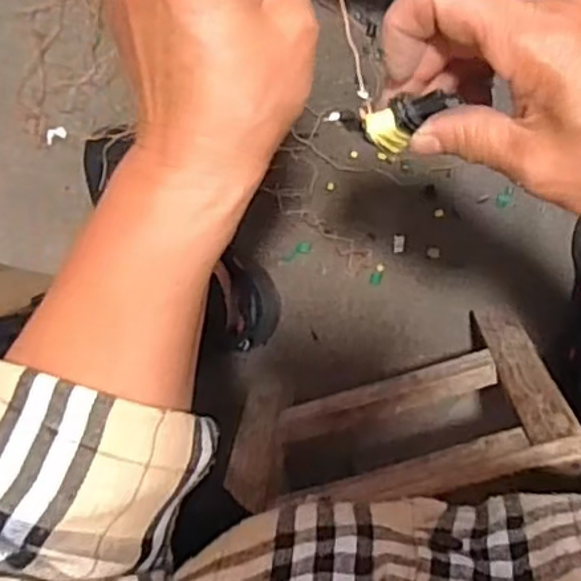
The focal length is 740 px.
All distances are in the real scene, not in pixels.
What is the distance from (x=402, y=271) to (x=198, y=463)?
488 mm

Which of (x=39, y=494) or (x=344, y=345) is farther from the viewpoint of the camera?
(x=344, y=345)

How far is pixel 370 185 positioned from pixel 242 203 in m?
0.488

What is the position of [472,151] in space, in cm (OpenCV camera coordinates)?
(6.9, -5.3, 27.3)

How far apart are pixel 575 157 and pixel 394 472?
373 mm

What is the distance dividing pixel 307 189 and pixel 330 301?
0.122 m

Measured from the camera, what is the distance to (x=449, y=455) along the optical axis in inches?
22.04

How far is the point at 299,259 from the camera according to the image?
0.792 m

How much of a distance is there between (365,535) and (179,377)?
9.3cm

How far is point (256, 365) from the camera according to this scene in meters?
0.818

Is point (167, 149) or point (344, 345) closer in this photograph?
point (167, 149)

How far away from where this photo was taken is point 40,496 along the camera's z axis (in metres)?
0.294

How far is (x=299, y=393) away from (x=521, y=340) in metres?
0.271

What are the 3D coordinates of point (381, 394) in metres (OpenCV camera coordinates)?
(0.082, 0.087, 0.671)

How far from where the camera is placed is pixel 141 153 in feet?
0.946

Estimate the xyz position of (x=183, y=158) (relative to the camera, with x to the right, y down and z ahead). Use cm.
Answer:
(-3.9, -5.0, 28.0)

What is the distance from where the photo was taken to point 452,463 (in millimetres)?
548

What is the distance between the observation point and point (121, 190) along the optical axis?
29.4 centimetres

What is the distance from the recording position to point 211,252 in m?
0.293

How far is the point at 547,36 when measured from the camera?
0.226 m
